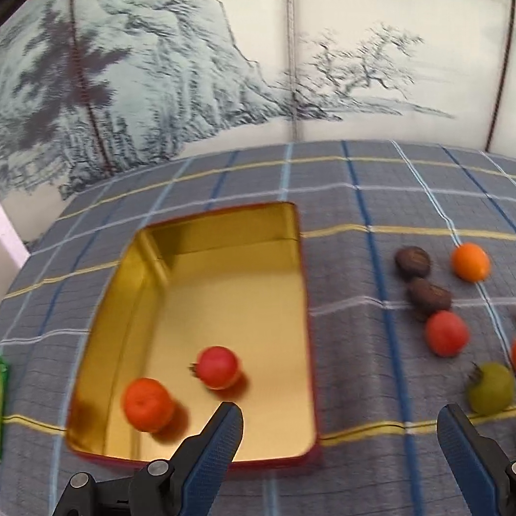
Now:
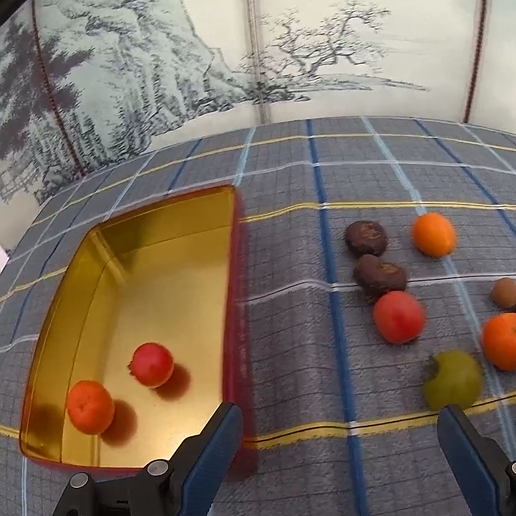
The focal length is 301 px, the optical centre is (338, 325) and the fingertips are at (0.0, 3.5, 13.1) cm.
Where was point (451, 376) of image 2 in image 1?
[490, 385]
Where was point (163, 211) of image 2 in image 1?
[219, 219]
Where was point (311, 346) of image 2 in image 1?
[373, 355]
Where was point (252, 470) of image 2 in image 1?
[319, 465]
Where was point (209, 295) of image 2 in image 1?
[269, 304]
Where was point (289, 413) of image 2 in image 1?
[355, 413]
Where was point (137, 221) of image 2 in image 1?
[191, 227]
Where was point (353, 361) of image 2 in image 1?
[407, 370]
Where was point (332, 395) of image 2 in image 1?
[392, 398]
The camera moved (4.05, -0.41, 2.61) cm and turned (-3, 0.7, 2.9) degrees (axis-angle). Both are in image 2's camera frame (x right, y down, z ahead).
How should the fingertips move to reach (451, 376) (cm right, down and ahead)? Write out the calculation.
Same point in image 1: (490, 385)
Lens distortion: too large to triangulate
Estimated depth ~ 15.7 cm
Right of the camera ~ 6.2 cm
Down from the camera ~ 2.8 cm
From the fingertips = (right, down, depth) - fingertips = (6.2, 2.8, 15.7) - (0.0, 3.5, 13.1) = (6.2, -0.7, 2.6) cm
Would the fingertips close on that exact spot? no
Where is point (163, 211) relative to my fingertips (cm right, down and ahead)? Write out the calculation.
Same point in image 1: (219, 219)
Lens distortion: too large to triangulate
Estimated depth ~ 24.2 cm
Right of the camera ~ -17.1 cm
Down from the camera ~ -11.1 cm
From the fingertips = (right, down, depth) - fingertips = (-17.1, -11.1, 24.2) - (0.0, 3.5, 13.1) = (-17.1, -14.6, 11.1) cm
Would the fingertips close on that exact spot? no
